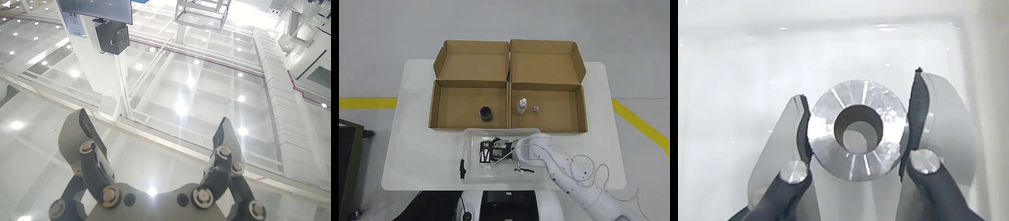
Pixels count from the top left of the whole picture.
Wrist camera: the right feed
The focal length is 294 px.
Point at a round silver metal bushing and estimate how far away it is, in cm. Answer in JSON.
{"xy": [886, 147], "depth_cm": 10.6}
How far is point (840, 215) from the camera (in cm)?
15.2
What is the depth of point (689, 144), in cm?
15.8
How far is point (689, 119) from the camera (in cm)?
16.1
